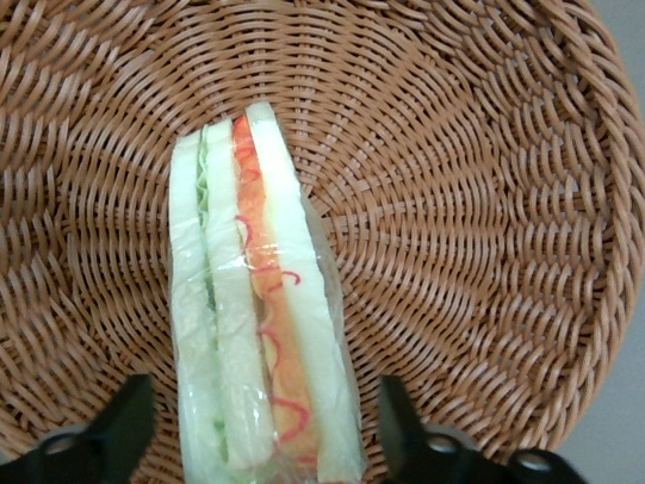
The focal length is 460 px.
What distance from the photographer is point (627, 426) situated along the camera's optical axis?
0.883 ft

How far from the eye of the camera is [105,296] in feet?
0.726

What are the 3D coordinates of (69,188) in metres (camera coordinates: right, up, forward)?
(-0.121, 0.025, 0.215)

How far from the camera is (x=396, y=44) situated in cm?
21.8

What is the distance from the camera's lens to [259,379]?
0.131m

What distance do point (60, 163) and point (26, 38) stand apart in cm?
5.6

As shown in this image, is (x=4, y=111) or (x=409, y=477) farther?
(x=4, y=111)

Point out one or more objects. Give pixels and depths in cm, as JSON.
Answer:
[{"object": "basket", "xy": [491, 163], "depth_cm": 22.8}, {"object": "sandwich", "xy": [255, 332], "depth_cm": 13.8}]

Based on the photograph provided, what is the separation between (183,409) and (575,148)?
18.4 cm

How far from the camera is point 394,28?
0.717 feet

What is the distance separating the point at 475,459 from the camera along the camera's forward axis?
11.0 centimetres

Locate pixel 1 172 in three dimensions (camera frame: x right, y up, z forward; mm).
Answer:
(-137, 30, 190)

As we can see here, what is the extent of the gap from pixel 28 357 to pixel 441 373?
0.638ft

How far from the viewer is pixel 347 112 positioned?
0.719 feet

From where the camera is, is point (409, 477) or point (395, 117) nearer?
point (409, 477)

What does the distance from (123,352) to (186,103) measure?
0.411 feet

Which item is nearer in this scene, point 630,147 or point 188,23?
point 630,147

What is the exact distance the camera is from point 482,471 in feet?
0.352
